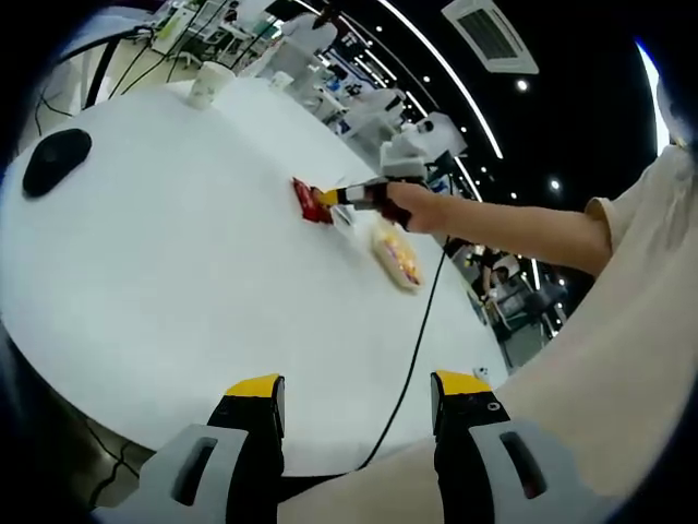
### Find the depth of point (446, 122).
450.7 centimetres

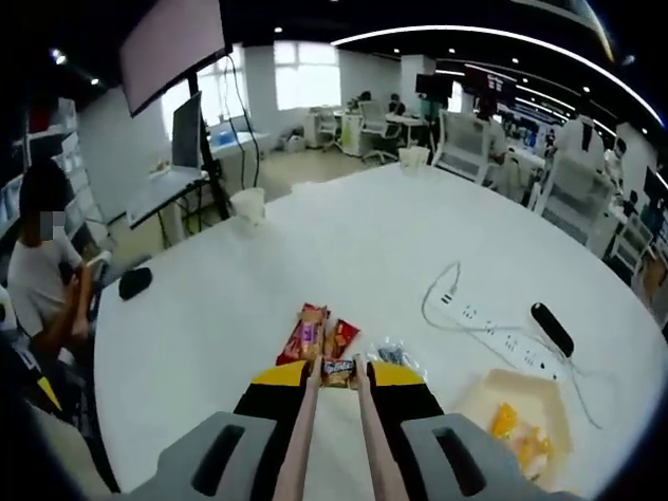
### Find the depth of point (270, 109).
380.4 centimetres

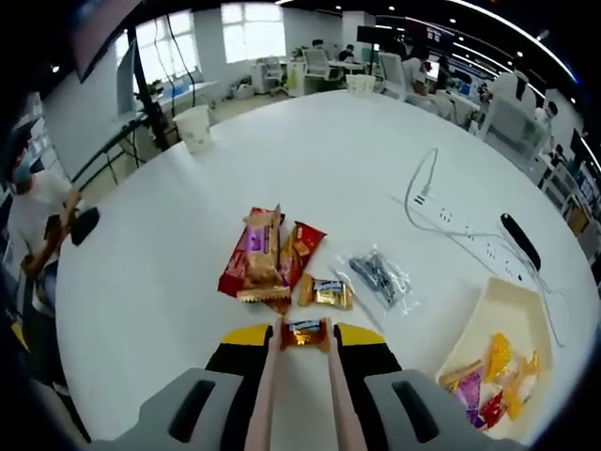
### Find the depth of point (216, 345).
13.3 centimetres

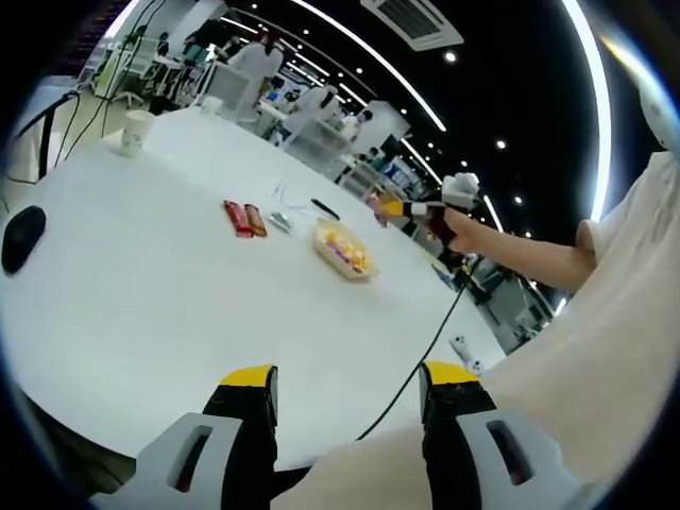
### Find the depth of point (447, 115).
351.0 centimetres

